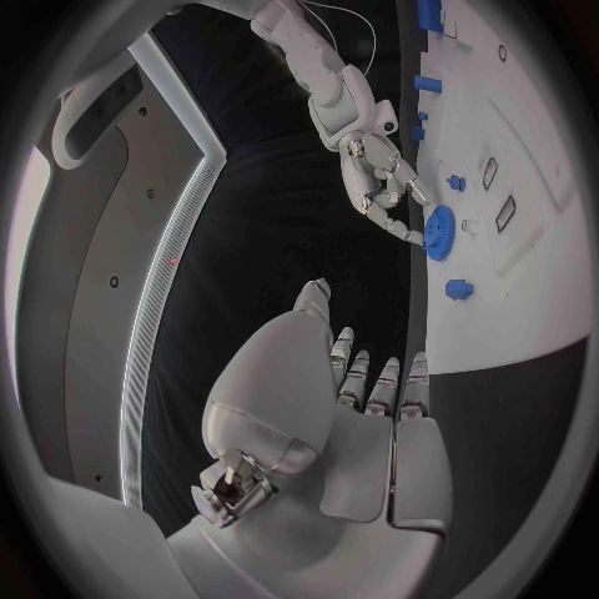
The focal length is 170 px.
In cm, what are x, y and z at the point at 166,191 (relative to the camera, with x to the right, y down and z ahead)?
(-153.9, -99.5, 142.5)

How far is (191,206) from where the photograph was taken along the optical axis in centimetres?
168.8

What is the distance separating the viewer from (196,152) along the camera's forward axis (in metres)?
1.639

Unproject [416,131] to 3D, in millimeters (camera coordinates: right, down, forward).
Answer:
(231, -276, 235)

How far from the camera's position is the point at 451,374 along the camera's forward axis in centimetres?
13.8

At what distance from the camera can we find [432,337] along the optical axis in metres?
0.197

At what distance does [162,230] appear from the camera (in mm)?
1485

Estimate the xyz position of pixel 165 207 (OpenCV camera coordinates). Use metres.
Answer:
(-1.548, -0.845, 1.458)

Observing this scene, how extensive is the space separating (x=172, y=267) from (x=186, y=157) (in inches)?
44.10

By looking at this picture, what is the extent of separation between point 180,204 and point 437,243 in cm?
231.4

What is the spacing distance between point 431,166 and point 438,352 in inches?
10.16

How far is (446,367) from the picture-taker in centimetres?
14.9

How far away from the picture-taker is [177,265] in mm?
1596

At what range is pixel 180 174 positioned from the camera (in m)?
1.525

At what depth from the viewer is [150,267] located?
55.54 inches
